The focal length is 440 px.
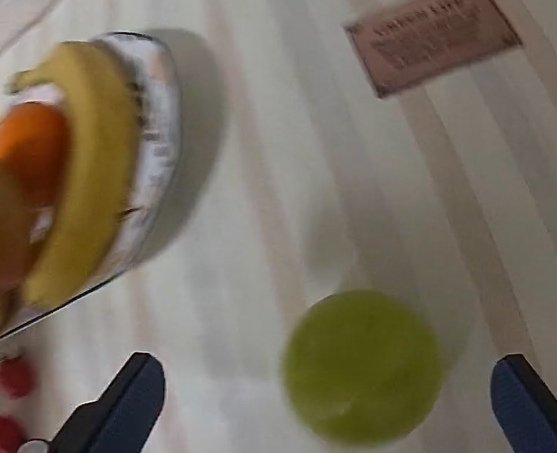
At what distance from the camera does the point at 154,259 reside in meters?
0.23

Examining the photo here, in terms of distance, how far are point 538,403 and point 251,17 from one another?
0.796 ft

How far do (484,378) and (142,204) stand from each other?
0.19m

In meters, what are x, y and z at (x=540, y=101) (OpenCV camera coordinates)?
(0.117, -0.058, 0.170)

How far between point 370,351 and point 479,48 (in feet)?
0.50

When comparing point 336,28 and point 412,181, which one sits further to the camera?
point 336,28

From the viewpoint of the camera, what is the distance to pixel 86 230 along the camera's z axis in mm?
210

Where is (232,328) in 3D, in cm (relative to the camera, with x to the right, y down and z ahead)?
(-2.2, 4.8, 20.7)

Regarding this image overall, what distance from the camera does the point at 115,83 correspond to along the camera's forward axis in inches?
9.08

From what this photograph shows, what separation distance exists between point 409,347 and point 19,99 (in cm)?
29.6

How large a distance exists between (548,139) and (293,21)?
0.15 meters

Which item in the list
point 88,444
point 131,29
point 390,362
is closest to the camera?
point 88,444

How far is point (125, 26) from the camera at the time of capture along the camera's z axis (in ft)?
0.95

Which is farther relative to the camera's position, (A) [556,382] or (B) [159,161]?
(B) [159,161]

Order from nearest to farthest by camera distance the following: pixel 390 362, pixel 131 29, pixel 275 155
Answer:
1. pixel 390 362
2. pixel 275 155
3. pixel 131 29

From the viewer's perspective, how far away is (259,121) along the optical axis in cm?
22.4

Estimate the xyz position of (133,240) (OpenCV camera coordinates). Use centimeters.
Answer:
(-7.5, 0.7, 22.0)

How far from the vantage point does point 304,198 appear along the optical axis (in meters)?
0.21

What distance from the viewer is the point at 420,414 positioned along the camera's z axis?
0.14 metres

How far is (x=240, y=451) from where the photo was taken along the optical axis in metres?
0.19

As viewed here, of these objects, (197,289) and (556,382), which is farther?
(197,289)

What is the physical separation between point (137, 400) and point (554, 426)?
9.4 cm

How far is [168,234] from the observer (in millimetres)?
233
